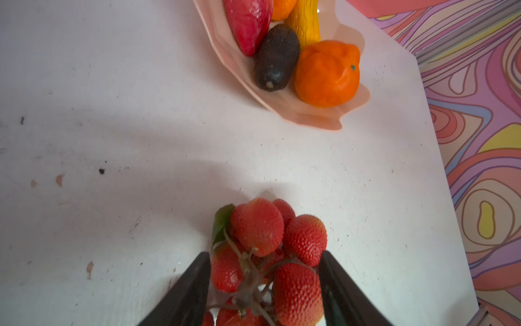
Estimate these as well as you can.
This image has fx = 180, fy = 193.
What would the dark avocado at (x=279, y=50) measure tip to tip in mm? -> about 80 mm
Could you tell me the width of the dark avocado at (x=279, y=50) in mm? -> about 47 mm
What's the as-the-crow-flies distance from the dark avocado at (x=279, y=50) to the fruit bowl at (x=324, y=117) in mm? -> about 91 mm
